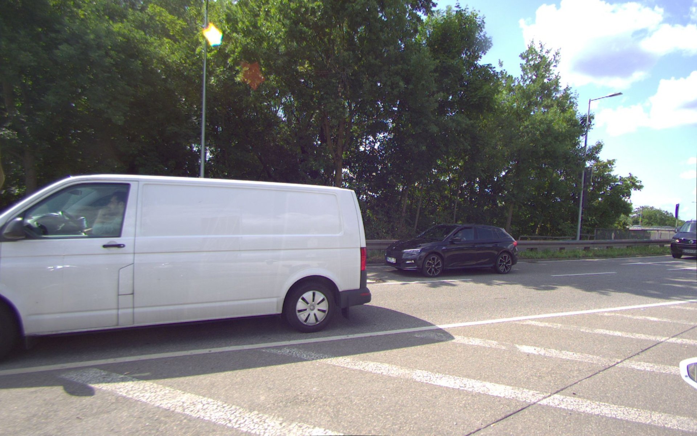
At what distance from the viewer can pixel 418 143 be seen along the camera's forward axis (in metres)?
13.6

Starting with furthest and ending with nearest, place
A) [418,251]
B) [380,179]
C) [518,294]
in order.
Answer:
[380,179], [418,251], [518,294]

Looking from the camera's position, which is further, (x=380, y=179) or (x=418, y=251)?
(x=380, y=179)

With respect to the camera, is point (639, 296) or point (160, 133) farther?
point (160, 133)

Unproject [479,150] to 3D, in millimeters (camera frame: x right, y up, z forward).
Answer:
(5530, 2884, 15401)

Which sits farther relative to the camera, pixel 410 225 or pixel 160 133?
pixel 410 225

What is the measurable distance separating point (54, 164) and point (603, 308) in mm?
17027

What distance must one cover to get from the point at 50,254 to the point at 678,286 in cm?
1232

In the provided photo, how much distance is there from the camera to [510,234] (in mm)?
11074

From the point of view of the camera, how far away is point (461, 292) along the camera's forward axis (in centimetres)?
742

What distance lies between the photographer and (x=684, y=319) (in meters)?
5.78

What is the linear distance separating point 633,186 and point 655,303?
74.3 feet

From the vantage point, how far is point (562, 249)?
55.5ft

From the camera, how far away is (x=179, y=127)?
534 inches

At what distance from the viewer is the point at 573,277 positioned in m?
9.91

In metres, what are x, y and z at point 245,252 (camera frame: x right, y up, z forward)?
(-1.28, -0.37, 4.34)

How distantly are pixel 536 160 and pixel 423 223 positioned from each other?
33.6 feet

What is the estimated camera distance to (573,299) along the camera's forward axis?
7065 mm

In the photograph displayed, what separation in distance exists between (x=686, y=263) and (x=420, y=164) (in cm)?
1095

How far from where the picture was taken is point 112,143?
14367 millimetres

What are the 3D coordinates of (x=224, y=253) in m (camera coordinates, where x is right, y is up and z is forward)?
(-1.51, -0.38, 4.24)

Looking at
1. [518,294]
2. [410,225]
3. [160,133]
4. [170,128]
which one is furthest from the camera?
[410,225]

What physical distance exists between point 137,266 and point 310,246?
1.97 metres
